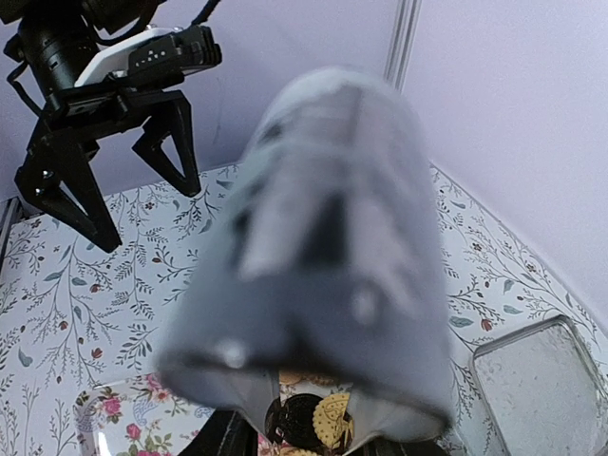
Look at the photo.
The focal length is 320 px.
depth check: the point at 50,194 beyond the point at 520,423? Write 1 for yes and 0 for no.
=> 0
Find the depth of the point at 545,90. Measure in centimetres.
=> It's about 34.3 centimetres away.
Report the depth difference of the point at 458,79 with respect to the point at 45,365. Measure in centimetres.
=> 24.8 centimetres more distance.
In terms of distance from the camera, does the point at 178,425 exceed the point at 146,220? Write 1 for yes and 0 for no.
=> 0
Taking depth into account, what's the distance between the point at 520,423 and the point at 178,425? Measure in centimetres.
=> I get 31.3 centimetres.
